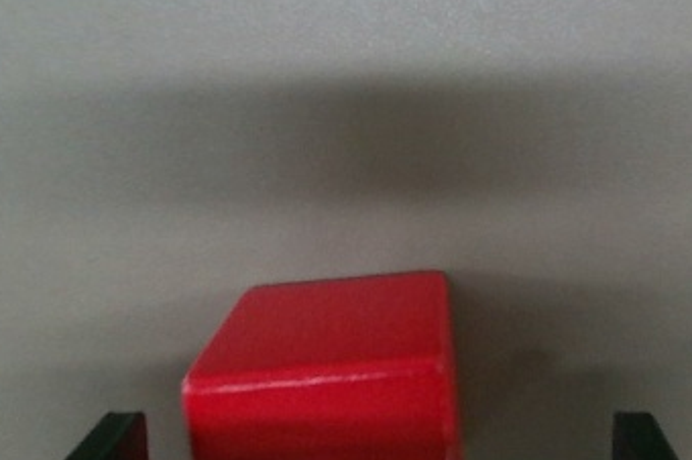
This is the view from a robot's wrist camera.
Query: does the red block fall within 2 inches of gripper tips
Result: Yes
